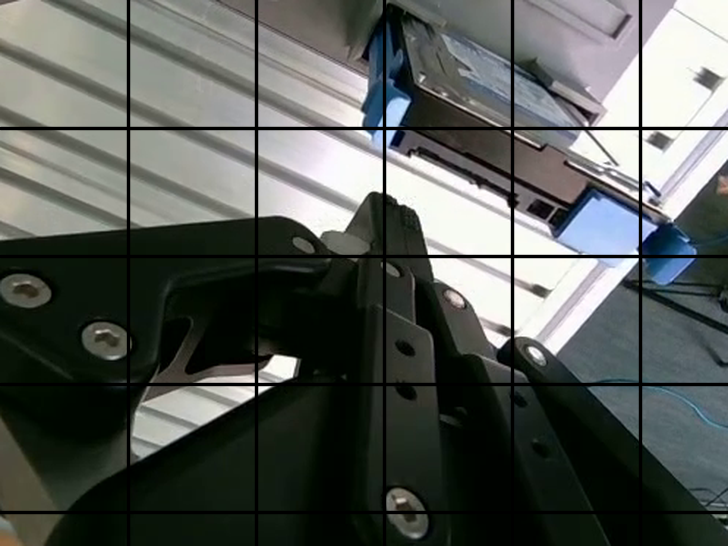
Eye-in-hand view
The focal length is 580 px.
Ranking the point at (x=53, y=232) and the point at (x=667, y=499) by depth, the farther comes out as the point at (x=53, y=232).
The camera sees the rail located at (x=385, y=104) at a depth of 7 inches.
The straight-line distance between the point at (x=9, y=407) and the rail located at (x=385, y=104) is 5 inches.
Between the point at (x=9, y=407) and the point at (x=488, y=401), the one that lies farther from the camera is the point at (x=488, y=401).
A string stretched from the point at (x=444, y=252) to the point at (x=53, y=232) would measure 10 inches.
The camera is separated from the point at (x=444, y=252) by 15 inches.
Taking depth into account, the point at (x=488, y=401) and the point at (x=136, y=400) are 2 inches apart.
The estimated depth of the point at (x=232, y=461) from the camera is 3 inches.
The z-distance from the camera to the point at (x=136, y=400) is 3 inches.
